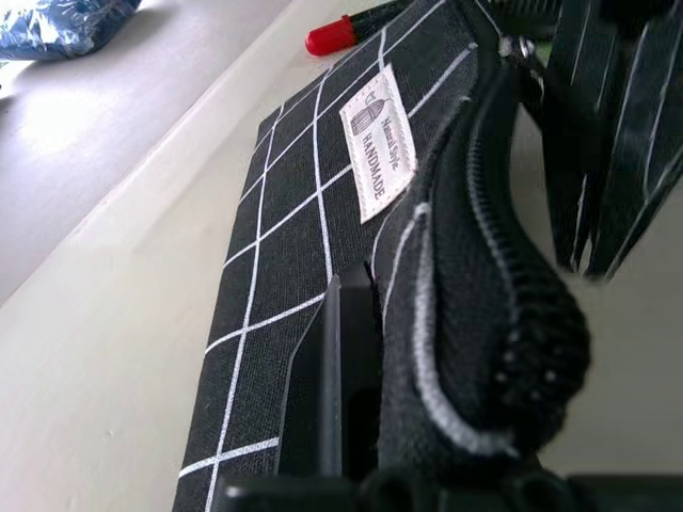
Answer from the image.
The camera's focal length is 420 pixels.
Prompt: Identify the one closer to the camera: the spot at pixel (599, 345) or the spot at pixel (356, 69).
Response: The spot at pixel (599, 345).

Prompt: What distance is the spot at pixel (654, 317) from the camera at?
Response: Roughly 10.9 centimeters.

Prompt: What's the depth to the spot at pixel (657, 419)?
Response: Roughly 9.6 centimeters.

